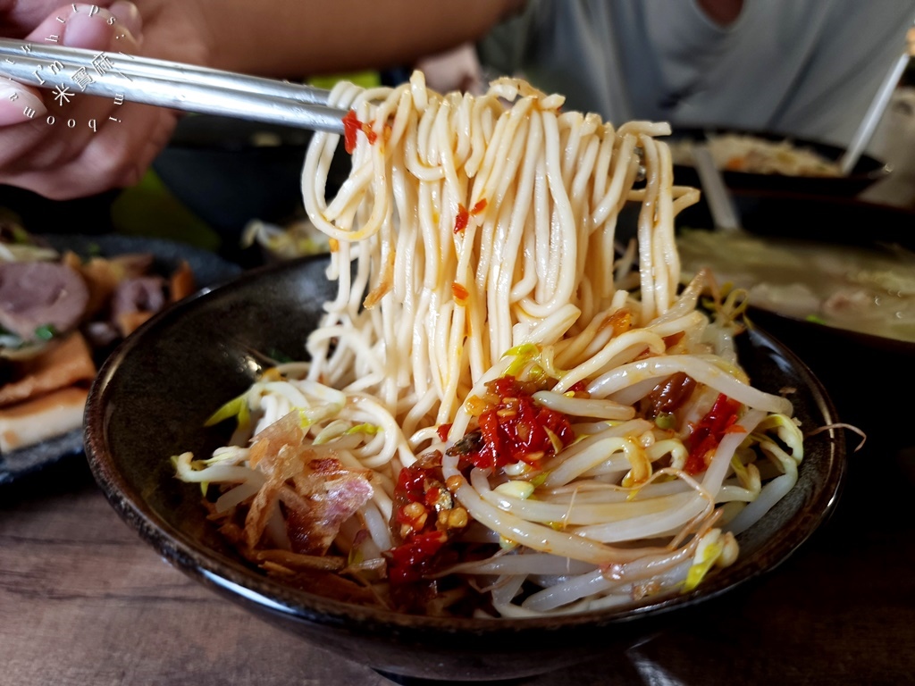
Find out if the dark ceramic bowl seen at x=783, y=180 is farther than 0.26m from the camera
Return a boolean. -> true
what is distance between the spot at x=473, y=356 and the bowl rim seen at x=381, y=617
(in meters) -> approx. 0.094m
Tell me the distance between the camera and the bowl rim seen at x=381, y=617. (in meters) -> approx. 0.168m
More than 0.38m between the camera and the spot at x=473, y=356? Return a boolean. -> false
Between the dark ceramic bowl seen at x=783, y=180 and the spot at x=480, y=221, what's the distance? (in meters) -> approx. 0.256m
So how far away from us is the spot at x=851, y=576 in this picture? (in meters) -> approx. 0.251m
